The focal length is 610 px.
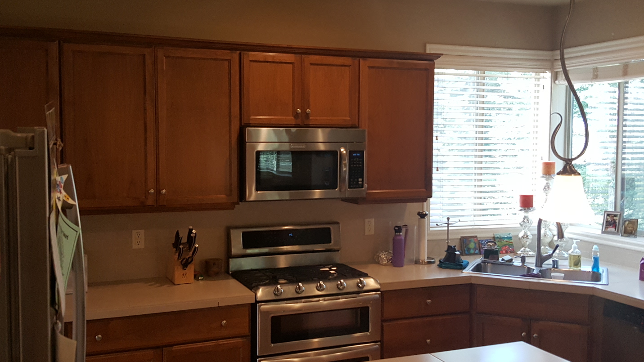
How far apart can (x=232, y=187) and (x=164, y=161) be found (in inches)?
15.8

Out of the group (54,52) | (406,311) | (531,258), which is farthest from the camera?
(531,258)

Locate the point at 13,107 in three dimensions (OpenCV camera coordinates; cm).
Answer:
(-150, -36, 292)

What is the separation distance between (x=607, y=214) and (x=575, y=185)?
1.69 meters

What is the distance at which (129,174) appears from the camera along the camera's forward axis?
316 cm

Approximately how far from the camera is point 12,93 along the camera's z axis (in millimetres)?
2915

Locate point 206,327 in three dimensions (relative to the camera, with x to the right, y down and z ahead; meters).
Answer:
(-0.58, 0.74, 3.11)

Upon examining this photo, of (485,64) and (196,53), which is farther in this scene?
(485,64)

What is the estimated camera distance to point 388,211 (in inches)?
165

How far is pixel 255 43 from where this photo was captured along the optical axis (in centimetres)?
337

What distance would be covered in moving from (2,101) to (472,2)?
308 centimetres

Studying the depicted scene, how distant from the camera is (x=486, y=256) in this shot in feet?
13.6

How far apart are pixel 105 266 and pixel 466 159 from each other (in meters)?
2.55

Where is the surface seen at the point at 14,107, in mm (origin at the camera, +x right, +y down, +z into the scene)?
(-1493, -359, 2925)

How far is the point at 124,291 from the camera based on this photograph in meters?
3.22

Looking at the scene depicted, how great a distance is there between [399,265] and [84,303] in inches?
107

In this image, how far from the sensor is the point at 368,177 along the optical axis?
12.4 feet

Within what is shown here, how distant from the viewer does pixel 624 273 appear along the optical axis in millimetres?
3866

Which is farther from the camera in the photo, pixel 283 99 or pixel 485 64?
pixel 485 64

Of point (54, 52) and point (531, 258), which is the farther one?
point (531, 258)

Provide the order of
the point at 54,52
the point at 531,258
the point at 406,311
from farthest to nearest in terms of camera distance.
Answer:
the point at 531,258 → the point at 406,311 → the point at 54,52

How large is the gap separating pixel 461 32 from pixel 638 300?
208cm

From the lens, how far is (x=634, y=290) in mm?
3411
